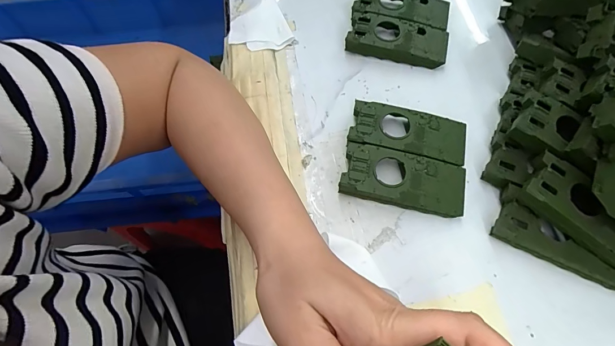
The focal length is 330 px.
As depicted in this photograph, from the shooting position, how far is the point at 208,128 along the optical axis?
0.253 m

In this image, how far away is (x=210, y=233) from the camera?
0.675 m

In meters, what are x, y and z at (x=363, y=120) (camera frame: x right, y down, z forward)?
(0.051, -0.048, 0.305)

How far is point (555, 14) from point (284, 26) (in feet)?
0.900

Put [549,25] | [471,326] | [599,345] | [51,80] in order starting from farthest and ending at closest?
[549,25] → [599,345] → [51,80] → [471,326]

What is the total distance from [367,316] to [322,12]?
34.2cm

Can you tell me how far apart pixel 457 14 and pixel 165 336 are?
18.98 inches

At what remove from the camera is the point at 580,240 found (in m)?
0.246

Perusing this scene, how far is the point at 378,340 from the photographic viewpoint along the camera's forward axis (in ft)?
0.497

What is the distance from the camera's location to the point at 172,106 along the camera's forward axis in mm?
270

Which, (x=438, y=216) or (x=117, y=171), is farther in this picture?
(x=117, y=171)

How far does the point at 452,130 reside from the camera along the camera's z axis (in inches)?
12.03

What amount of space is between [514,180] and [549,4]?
18.1 cm

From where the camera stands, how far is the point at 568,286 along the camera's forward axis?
0.842ft

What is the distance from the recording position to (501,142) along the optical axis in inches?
11.42

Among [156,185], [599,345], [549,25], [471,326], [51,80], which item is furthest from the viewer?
[156,185]

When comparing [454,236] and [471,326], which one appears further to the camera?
[454,236]

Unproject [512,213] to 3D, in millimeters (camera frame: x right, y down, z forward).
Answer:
(165, 33, 267)

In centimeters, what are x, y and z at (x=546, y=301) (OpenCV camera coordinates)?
(18.3, 9.8, 25.4)

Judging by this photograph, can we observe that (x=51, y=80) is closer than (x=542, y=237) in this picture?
Yes

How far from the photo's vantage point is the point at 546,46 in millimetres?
313

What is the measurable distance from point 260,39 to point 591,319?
1.276 feet
